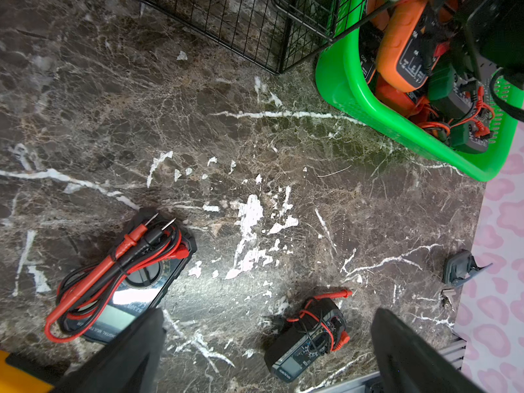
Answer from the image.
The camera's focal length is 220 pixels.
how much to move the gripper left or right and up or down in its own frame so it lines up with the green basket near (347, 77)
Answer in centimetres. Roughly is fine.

7 centimetres right; 9 centimetres up.

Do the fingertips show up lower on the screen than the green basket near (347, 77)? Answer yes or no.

Yes.

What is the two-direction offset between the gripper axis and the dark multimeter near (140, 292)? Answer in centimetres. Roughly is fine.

12 centimetres left; 8 centimetres down.

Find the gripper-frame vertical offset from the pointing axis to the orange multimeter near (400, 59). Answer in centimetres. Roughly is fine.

10 centimetres up.

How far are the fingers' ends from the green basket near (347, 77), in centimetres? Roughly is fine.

Roughly 20 centimetres.

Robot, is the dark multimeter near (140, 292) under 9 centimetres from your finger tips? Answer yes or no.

No.

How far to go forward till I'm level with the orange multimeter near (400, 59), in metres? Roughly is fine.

Roughly 0.19 metres.

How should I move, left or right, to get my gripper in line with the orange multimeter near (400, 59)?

Right.

